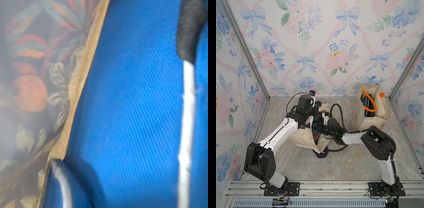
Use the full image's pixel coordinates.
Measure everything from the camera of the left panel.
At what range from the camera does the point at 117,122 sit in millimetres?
104

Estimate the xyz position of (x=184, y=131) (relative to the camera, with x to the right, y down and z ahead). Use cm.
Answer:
(3.1, 1.0, 7.6)

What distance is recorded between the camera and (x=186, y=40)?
82mm

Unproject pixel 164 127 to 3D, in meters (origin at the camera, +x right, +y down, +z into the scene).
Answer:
(0.025, 0.009, 0.083)

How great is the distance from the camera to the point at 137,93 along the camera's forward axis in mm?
99

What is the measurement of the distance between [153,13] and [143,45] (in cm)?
1.6

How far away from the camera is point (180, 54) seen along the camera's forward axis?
8.3 cm

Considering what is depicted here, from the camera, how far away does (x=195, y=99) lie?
0.077 m

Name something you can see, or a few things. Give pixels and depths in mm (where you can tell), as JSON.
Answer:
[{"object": "black strap", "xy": [192, 21], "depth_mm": 82}, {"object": "blue case", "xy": [144, 139]}]

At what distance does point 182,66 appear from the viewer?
0.085 meters

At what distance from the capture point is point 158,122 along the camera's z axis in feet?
0.281

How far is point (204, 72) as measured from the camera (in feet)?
0.256
